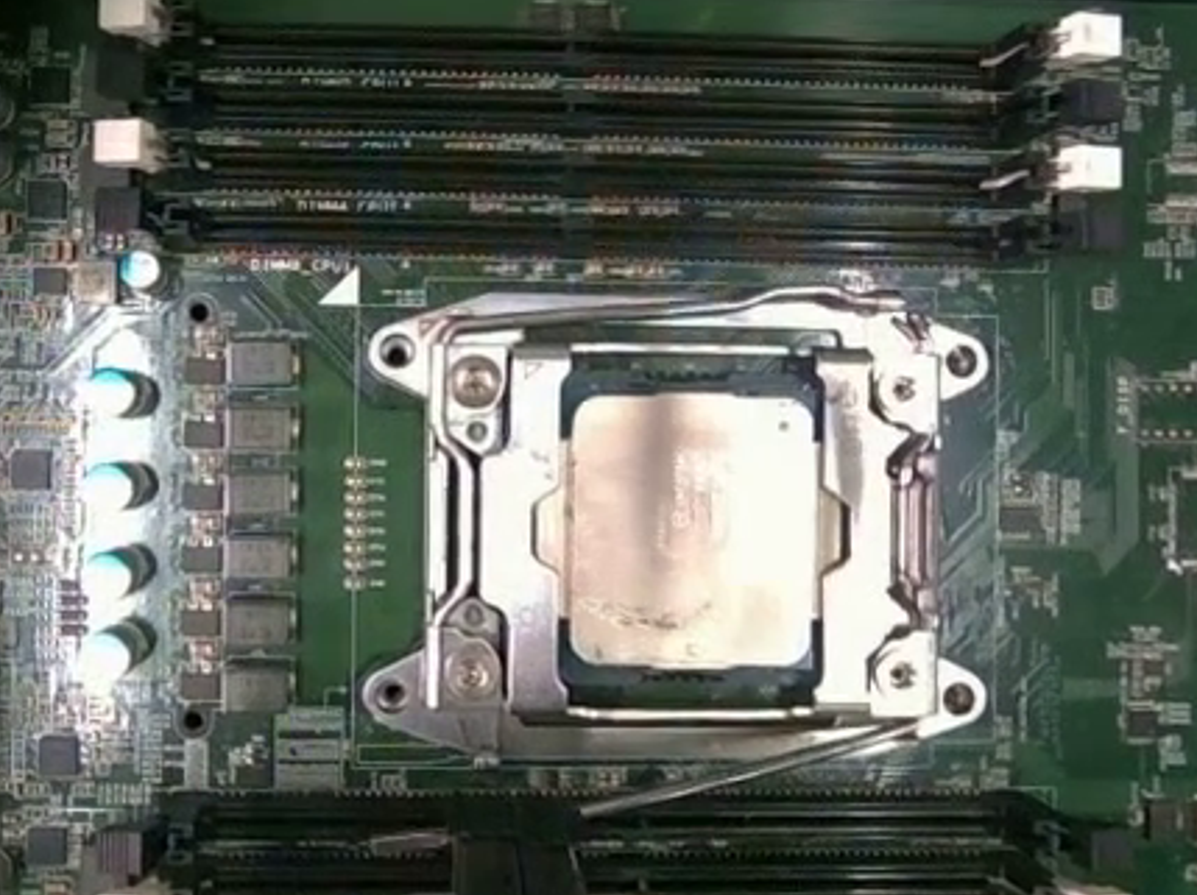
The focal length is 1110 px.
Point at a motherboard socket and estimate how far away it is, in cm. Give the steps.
Position in the image: (461, 542)
Edges: (428, 529), (936, 529)
Apparent span = 936 - 428 = 508 px
Actual span ≈ 8.4 cm
Depth = focal length * actual span / apparent span = 1110 * 8.4 / 508 = 18.4 cm
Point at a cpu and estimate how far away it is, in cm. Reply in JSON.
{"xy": [684, 542], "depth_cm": 17.7}
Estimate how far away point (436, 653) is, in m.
0.179
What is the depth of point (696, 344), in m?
0.182
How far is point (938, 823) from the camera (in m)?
0.184
